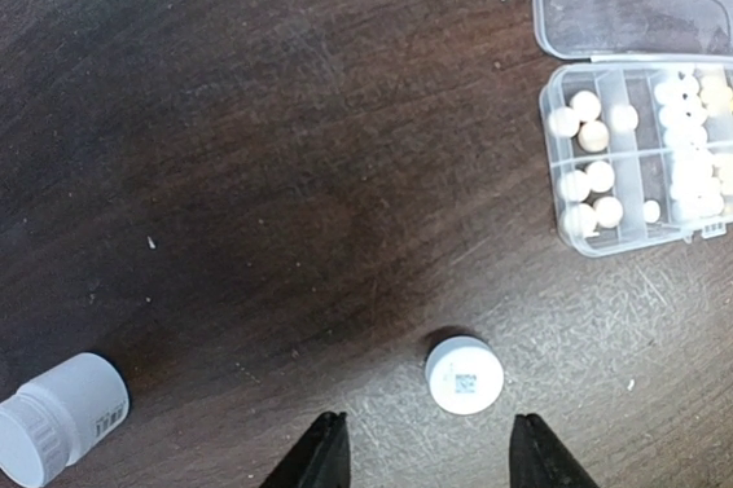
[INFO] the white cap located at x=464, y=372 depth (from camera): 13.8 centimeters
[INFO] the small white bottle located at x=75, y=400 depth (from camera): 10.8 centimeters
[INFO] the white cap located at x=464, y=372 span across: 2.5 centimeters
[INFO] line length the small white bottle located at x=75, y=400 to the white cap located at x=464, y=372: 13.8 centimeters
